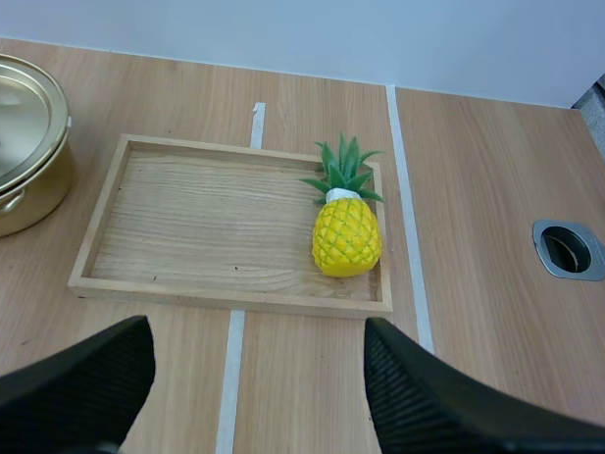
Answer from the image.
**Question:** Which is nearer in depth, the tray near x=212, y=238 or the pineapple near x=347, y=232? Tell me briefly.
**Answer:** The pineapple, it seems.

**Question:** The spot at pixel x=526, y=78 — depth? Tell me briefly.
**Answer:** Roughly 18.9 inches.

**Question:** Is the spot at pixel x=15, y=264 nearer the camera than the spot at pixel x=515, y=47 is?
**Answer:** yes

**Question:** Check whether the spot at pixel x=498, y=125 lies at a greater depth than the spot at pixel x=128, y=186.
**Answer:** yes

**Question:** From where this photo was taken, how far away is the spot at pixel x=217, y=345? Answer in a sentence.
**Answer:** I'd say 12.1 inches.

